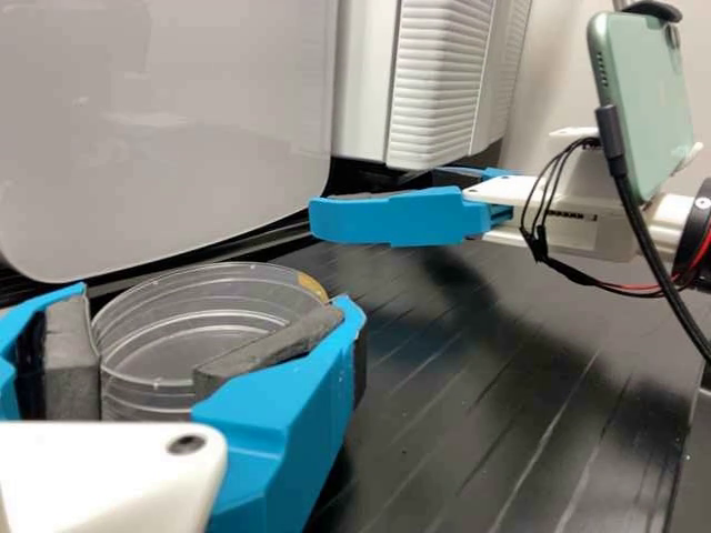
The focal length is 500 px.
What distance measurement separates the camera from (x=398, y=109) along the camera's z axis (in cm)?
41.9

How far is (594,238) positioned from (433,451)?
0.467ft

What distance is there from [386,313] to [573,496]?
132mm

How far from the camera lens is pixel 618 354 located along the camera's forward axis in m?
0.25

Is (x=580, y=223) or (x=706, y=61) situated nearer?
(x=580, y=223)

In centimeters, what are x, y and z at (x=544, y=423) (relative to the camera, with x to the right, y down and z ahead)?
(7.6, 6.4, 19.9)

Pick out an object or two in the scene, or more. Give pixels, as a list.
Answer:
- petri dish (179,334)

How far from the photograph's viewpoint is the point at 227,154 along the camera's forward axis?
12.70 inches

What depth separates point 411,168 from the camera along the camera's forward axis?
0.44 meters

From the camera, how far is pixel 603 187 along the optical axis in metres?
0.25

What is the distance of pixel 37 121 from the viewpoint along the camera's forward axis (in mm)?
229

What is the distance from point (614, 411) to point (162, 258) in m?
0.25

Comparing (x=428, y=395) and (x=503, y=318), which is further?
(x=503, y=318)

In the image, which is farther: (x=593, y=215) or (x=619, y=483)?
(x=593, y=215)

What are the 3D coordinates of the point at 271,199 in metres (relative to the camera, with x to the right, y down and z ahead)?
(-0.060, -0.047, 0.373)

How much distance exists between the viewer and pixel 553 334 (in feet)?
0.88

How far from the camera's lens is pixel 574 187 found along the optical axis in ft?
0.85

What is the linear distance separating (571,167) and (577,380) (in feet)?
0.35
